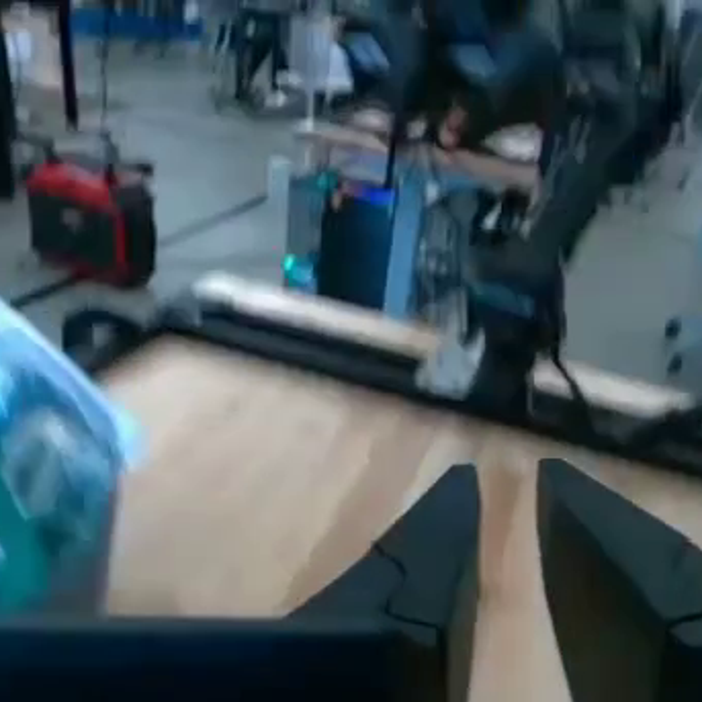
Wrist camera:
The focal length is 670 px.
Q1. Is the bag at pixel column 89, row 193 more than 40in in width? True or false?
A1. False.

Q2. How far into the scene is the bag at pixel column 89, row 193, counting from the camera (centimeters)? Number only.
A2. 247.2

